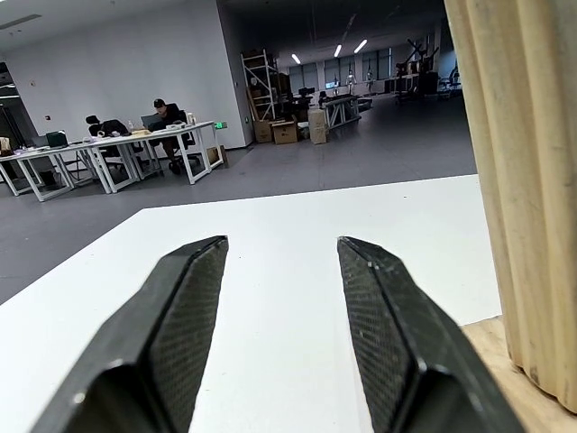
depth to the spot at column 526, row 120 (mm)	98
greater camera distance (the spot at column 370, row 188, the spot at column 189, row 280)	spot at column 370, row 188
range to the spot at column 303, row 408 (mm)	179
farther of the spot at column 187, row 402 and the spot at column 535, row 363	spot at column 535, row 363
